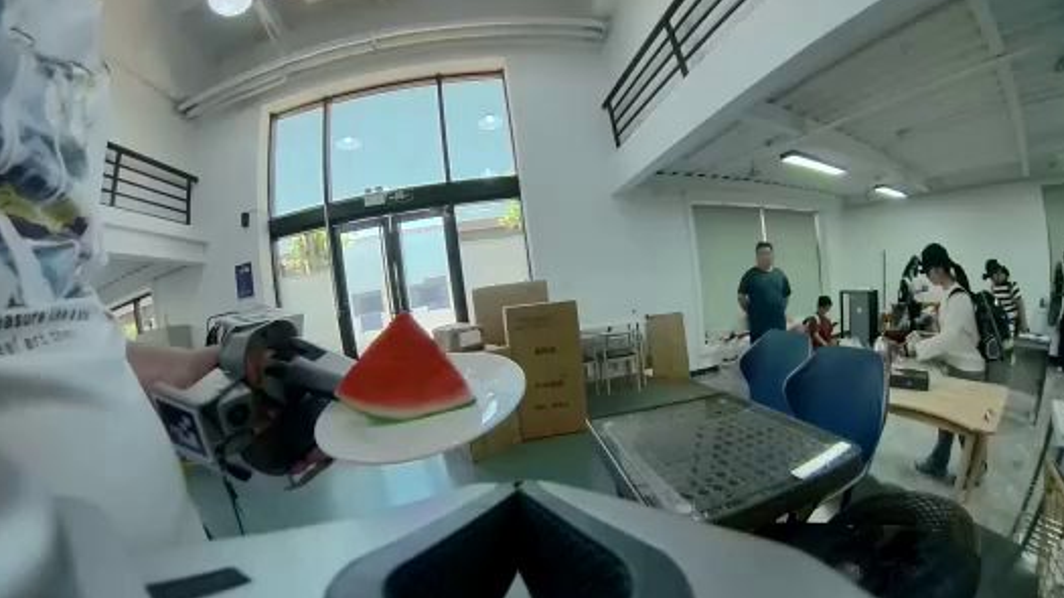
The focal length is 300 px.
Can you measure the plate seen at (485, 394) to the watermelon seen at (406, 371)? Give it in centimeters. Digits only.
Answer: 5.7
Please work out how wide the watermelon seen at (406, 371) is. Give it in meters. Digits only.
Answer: 0.062
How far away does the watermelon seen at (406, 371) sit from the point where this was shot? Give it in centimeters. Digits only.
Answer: 19.7
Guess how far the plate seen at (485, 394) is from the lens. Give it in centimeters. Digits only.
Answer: 21.3
